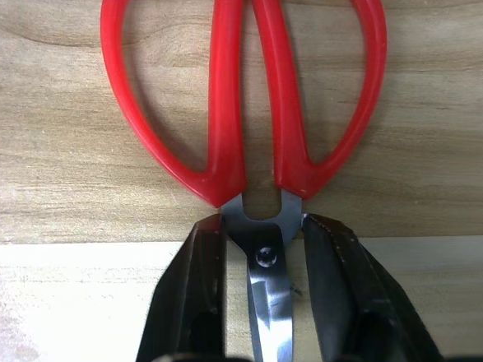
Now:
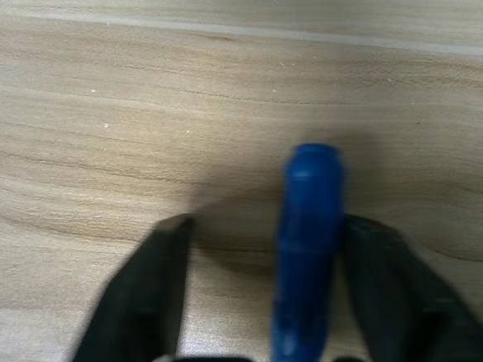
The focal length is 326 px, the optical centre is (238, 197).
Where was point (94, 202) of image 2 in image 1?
out of view
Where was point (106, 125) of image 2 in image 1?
out of view
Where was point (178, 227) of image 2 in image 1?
on the gripper
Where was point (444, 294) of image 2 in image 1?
on the gripper
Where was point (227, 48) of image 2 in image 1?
out of view
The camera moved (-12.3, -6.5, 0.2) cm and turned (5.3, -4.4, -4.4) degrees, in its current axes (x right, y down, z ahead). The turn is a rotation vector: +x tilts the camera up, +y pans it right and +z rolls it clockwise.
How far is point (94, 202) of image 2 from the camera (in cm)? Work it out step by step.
Match in image 1: out of view, so can't triangulate
Depth by eye ≈ 11.2 cm
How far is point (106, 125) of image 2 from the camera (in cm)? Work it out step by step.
Match in image 1: out of view, so can't triangulate
Depth by eye ≈ 11.5 cm
